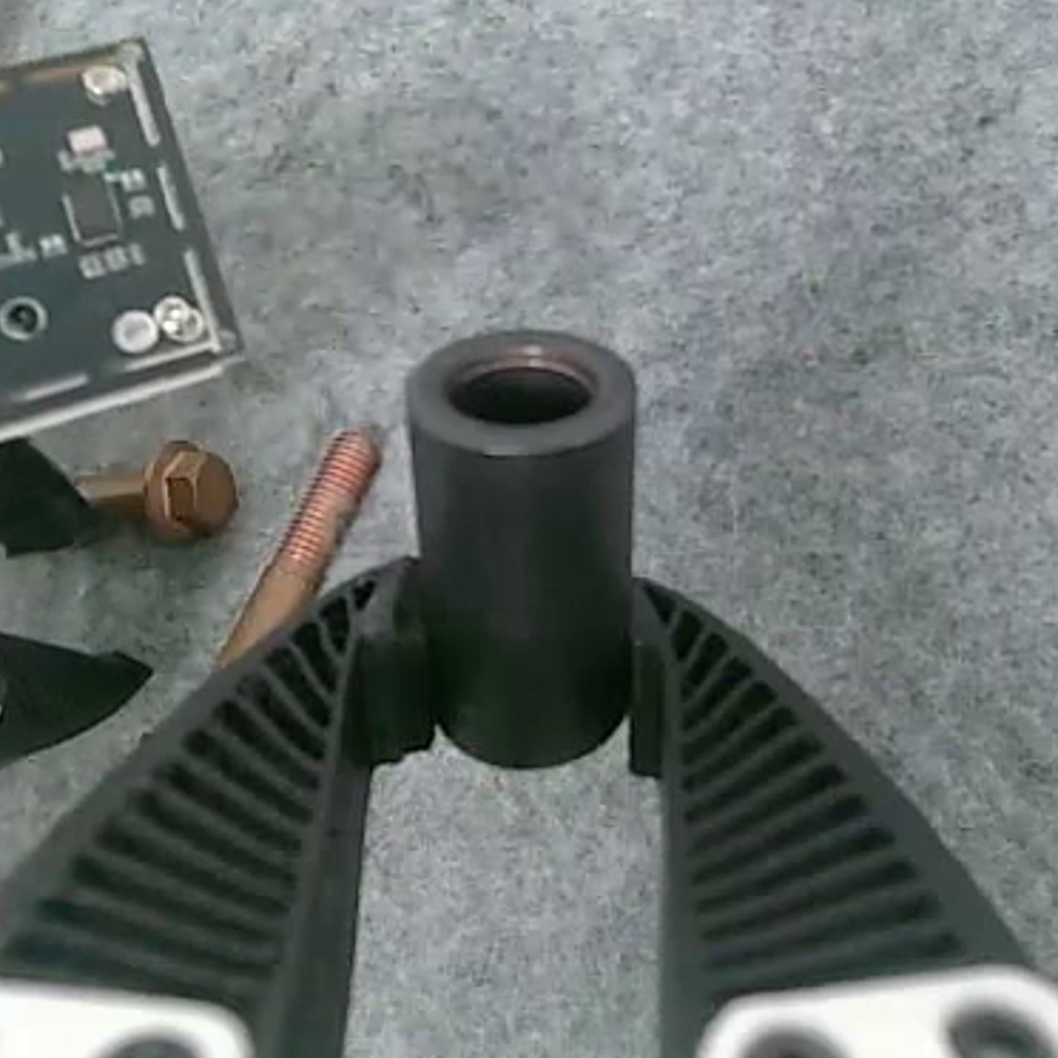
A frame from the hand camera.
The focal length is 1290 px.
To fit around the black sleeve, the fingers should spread 2.0 centimetres.
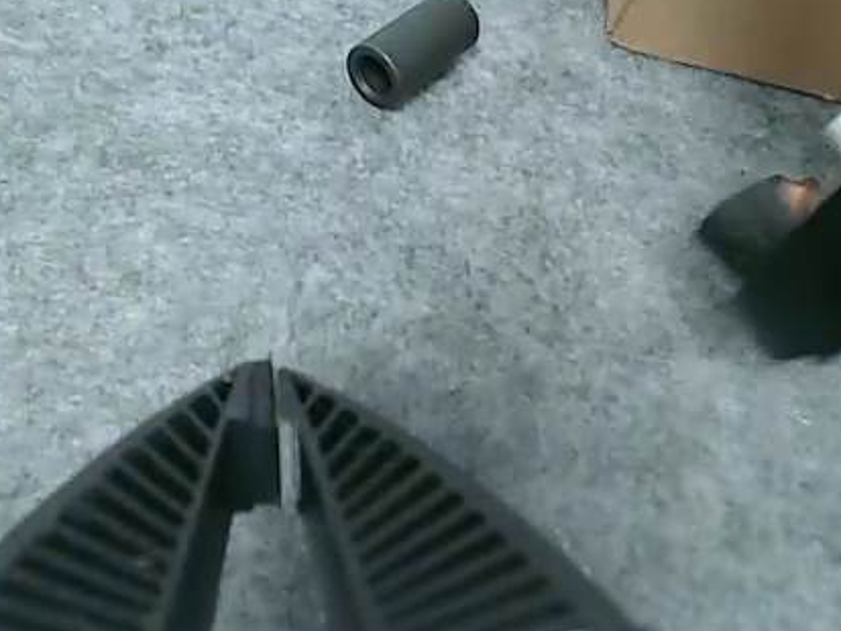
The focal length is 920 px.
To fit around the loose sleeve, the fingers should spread 1.5 centimetres.
